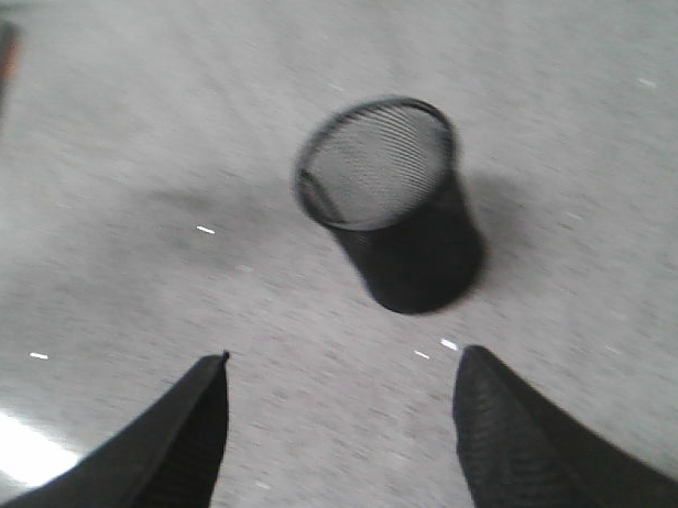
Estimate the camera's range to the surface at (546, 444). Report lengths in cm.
7.6
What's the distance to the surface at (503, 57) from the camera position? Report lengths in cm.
42.9
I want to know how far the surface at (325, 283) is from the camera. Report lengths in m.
0.370
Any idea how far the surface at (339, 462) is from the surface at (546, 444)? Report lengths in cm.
24.2
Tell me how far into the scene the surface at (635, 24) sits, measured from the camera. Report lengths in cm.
39.7
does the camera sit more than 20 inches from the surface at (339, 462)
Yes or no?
no
